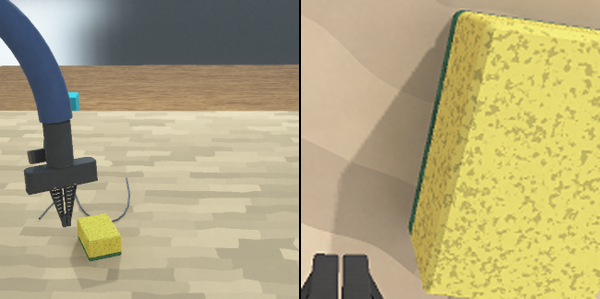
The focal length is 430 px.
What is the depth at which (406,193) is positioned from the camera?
17.3 cm

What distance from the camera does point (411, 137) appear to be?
0.541 ft

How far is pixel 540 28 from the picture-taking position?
121 mm

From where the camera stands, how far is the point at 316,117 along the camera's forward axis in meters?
0.15
